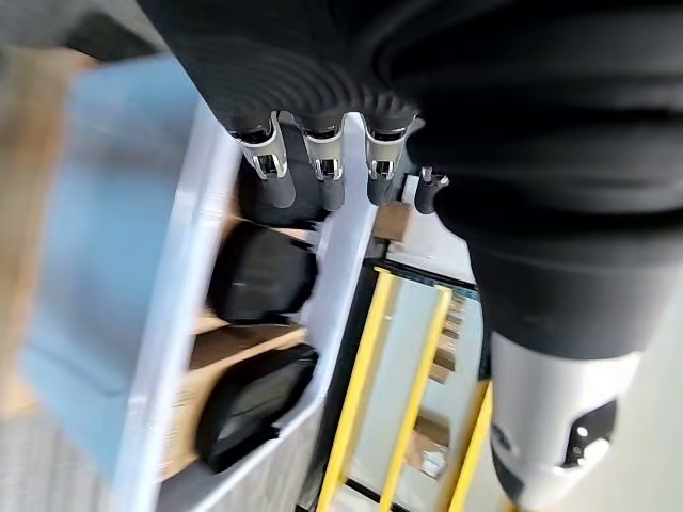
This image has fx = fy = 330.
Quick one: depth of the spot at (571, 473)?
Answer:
Roughly 68 millimeters
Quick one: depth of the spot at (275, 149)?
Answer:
Roughly 140 millimeters
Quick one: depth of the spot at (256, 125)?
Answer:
Roughly 115 millimeters
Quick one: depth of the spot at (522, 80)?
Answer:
Roughly 45 millimeters
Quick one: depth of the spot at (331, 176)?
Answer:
Roughly 173 millimeters
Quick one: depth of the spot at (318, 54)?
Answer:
Roughly 69 millimeters
